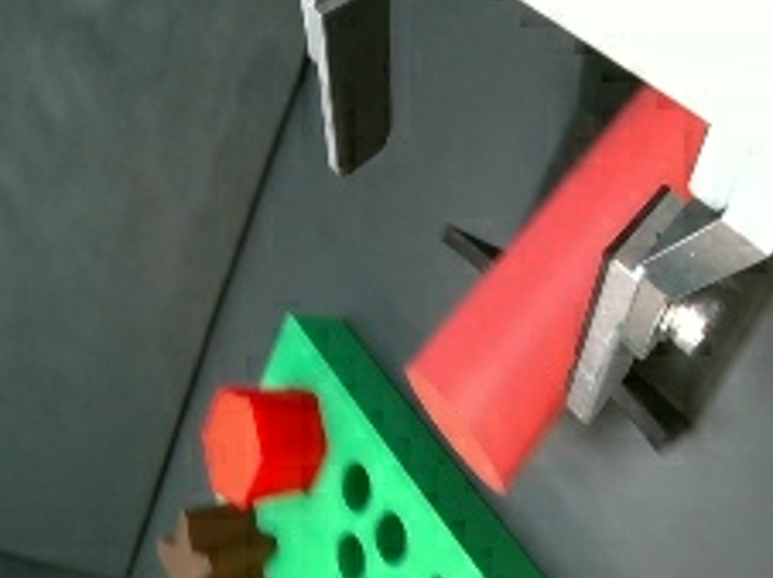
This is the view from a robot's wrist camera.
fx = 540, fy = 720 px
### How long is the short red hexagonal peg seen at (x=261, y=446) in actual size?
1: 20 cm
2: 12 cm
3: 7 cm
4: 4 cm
3

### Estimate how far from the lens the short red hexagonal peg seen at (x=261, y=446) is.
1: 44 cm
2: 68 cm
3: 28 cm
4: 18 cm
3

